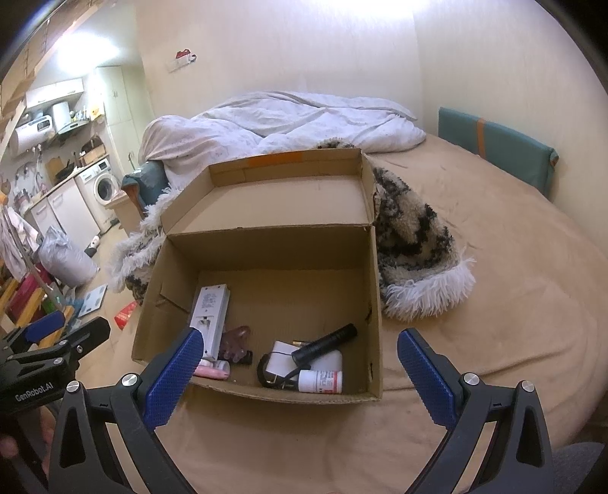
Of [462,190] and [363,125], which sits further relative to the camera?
[363,125]

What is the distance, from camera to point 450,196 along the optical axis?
0.577 m

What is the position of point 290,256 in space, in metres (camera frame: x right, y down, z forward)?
(-0.017, -0.010, 0.321)

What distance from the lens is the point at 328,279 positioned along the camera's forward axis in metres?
0.336

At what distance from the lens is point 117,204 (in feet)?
2.527

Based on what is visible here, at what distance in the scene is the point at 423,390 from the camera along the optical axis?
0.249 feet

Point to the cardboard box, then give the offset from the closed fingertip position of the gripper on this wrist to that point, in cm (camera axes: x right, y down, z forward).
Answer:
[374,304], offset (7.0, 0.3, 9.0)

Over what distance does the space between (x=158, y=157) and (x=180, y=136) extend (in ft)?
0.306

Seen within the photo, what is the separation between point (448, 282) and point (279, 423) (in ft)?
0.926

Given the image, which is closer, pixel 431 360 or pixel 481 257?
pixel 431 360

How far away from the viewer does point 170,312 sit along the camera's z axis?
0.299 meters

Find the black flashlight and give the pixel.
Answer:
(325, 343)

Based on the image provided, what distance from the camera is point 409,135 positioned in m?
0.997

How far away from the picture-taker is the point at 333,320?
30.5 cm

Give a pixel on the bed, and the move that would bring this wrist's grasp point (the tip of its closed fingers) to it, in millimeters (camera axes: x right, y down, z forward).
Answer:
(494, 304), offset (317, 31, 156)

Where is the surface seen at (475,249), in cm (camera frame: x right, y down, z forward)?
(36.4, -3.1, 39.1)

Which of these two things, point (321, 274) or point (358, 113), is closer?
point (321, 274)

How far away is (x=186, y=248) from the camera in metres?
0.318

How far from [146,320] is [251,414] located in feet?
0.585

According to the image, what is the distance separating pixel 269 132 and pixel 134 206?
0.758m
